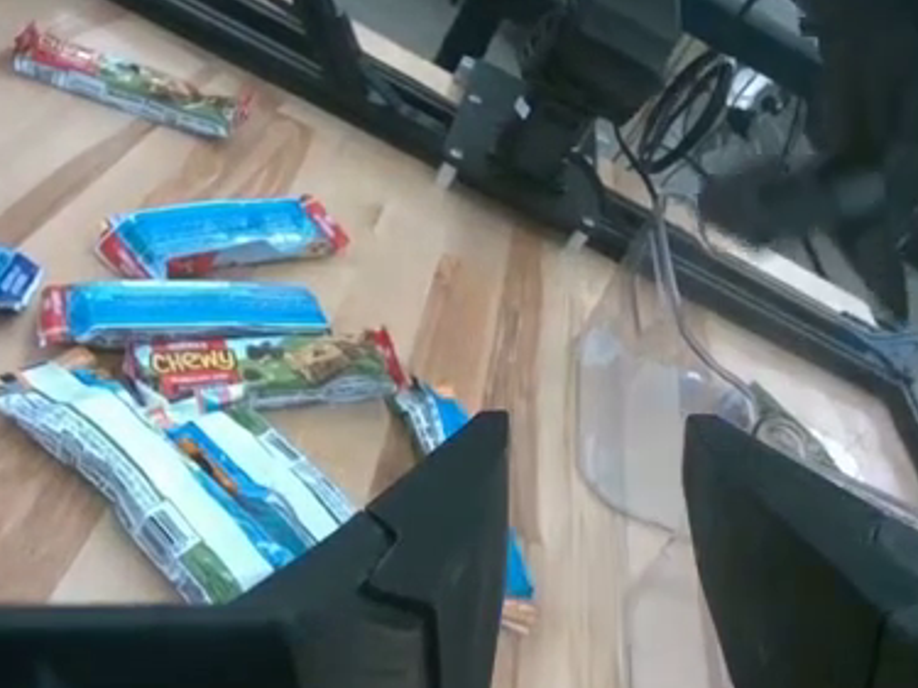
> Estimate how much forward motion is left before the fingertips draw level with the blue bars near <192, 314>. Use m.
0.217 m more.
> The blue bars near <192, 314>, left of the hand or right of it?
Pretty sure it's left.
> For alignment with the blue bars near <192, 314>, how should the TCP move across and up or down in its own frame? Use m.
Go 0.153 m left and 0.066 m down.
